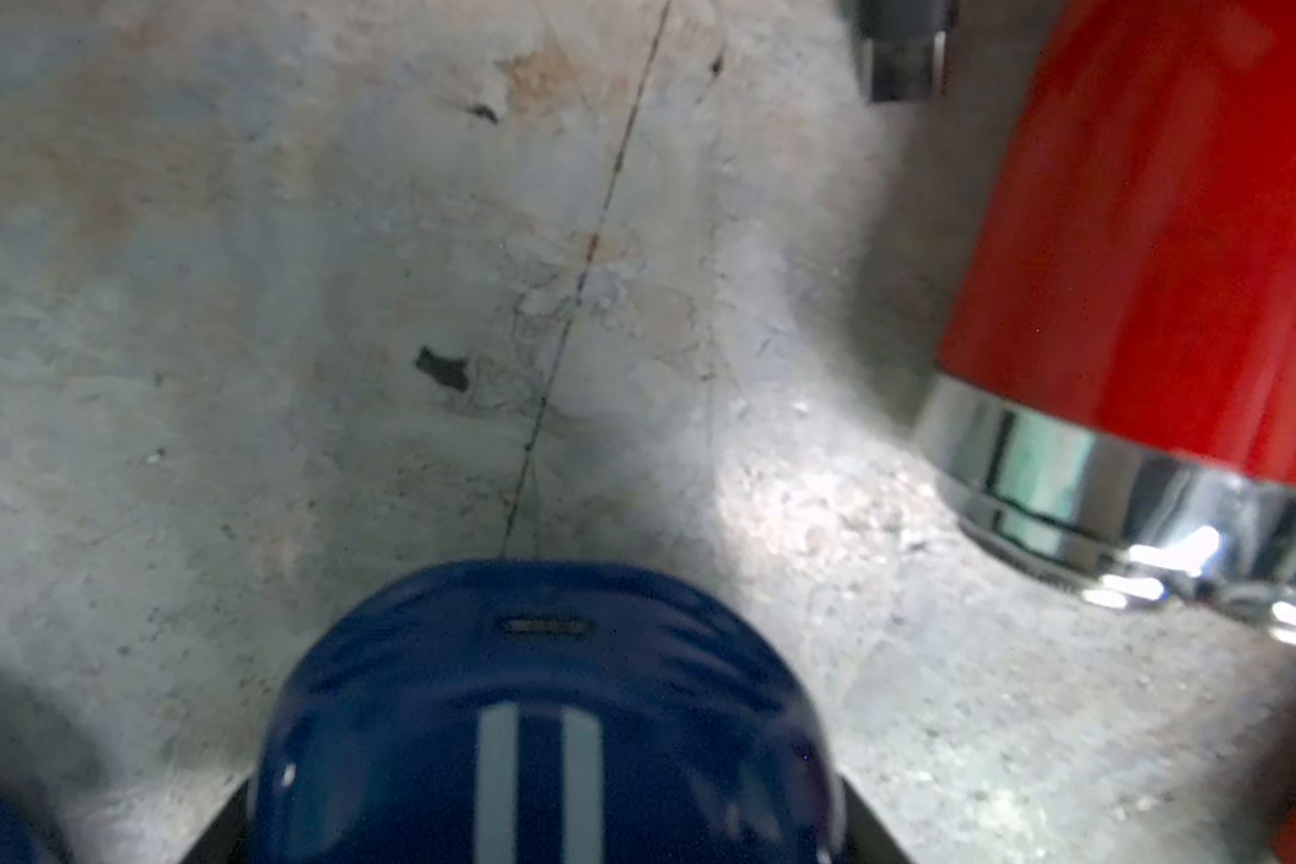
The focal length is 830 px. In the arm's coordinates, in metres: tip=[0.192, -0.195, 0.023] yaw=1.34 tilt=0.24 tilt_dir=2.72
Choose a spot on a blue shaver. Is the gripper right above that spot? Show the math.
Blue shaver: pixel (540, 862)
Going straight down, the gripper lands at: (538, 704)
Error right in the picture ≈ -0.002 m
Error up in the picture ≈ 0.018 m (measured in the arm's xy plane; from this camera angle, the point appears below the landing spot)
Picture right, in the arm's axes = (cos(yaw), sin(yaw)) = (cos(1.34), sin(1.34)) = (0.229, 0.973)
Picture up, in the arm's axes = (-sin(yaw), cos(yaw)) = (-0.973, 0.229)
Move = error right × picture right + error up × picture up = -0.002 × (0.229, 0.973) + 0.018 × (-0.973, 0.229) = (-0.018, 0.002) m
Goal = tip + move = (0.192, -0.195) + (-0.018, 0.002) = (0.174, -0.193) m
Distance to move = √((-0.018)² + 0.002²) = 0.018 m
Lined up (within 0.02 m)? 0.018 < 0.02, so yes
